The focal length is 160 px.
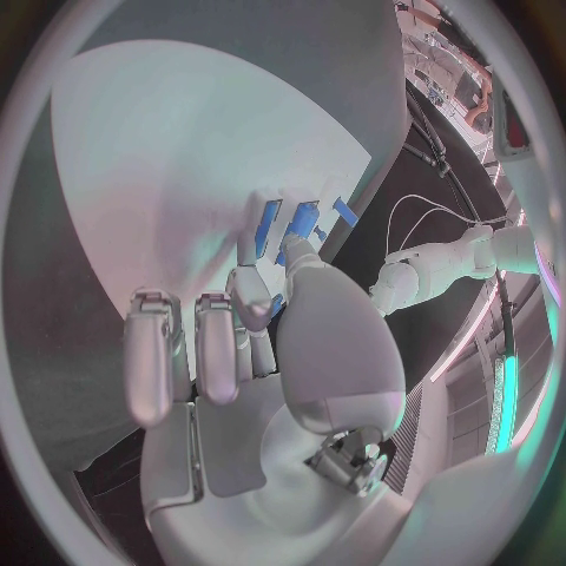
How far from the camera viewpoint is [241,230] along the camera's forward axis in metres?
0.13

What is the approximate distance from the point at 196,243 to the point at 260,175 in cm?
5.8

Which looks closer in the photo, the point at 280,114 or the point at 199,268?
the point at 280,114

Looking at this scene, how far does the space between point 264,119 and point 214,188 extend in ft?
0.14

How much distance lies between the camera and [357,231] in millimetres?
661

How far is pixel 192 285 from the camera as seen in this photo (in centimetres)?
12.1

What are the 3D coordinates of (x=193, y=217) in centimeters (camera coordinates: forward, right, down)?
(8.5, -5.0, -3.1)

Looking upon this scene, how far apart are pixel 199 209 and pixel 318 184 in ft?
0.46

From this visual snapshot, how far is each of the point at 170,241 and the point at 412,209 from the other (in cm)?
76.9

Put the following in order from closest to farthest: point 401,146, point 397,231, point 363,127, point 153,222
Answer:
1. point 153,222
2. point 363,127
3. point 401,146
4. point 397,231

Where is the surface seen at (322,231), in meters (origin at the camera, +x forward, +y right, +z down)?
(0.228, 0.068, -0.061)

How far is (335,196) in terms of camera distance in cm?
22.9

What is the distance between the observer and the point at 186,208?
0.252 ft

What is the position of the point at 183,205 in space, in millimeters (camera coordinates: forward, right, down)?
(74, -51, -34)

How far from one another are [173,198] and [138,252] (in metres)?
0.03

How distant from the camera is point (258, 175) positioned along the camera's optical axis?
10.1 centimetres

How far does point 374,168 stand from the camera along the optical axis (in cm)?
30.3

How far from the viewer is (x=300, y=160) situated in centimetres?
12.0

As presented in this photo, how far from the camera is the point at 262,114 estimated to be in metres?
0.07

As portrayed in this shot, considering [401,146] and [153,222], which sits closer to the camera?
[153,222]

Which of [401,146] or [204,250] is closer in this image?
[204,250]

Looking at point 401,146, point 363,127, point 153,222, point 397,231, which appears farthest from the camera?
point 397,231

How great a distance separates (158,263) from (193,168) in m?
0.05
